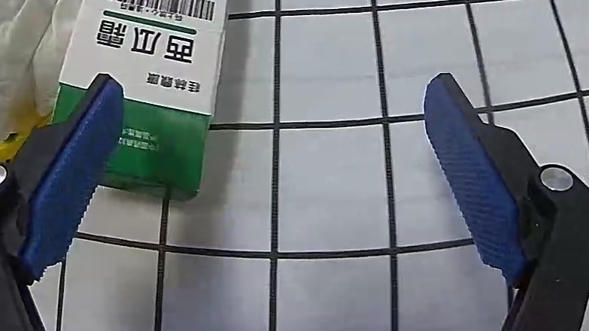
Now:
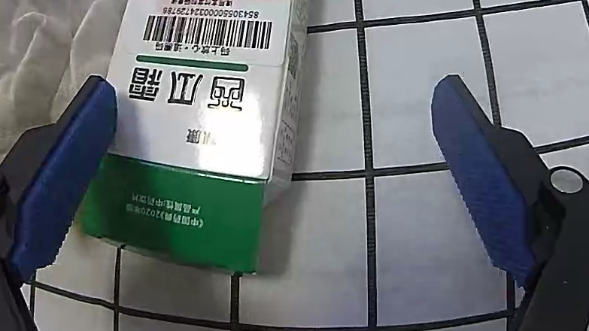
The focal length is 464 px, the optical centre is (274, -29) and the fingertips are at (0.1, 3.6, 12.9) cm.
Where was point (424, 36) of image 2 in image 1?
[328, 24]
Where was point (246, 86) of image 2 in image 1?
[194, 46]
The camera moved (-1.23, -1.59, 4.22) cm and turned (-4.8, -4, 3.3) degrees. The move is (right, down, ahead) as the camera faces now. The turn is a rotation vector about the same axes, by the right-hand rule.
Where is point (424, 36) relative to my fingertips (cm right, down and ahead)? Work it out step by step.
Same point in image 1: (328, 24)
Lens distortion: too large to triangulate
Depth by eye ~ 13.8 cm
Right of the camera ~ 4.7 cm
Down from the camera ~ 2.0 cm
From the fingertips = (right, down, depth) - fingertips = (4.7, 2.0, 13.8) - (0.1, 3.6, 12.9) = (4.6, -1.6, 0.9) cm
Is that point where the fingertips would close? maybe
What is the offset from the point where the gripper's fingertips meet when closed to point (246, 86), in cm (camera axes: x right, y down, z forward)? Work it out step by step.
Same point in image 1: (194, 46)
Lens distortion: small
Without the rotation = (194, 46) rotated by (4.8, 4, -3.3) degrees = (231, 10)
Disparity in y = 10 - 86 = -76 px
Pixels from centre = 10 - (-29) = 39 px
Depth = (focal length * move down - pixels from centre * move ahead) / disparity = (464 * (-1.59) - 39 * 4.22) / (-76) = (-737.76 - 164.58) / (-76) = -902.34 / (-76) = 11.9 cm
Right of the camera = (x - centre x) * depth / focal length = (246 - 274) * 11.9 / 464 = -0.7 cm
Down from the camera = (y - centre y) * depth / focal length = (86 - (-29)) * 11.9 / 464 = 2.9 cm
From the fingertips = (right, down, depth) - fingertips = (-0.7, 2.9, 11.9) - (0.1, 3.6, 12.9) = (-0.8, -0.7, -1.0) cm
Is that point where the fingertips would close? yes
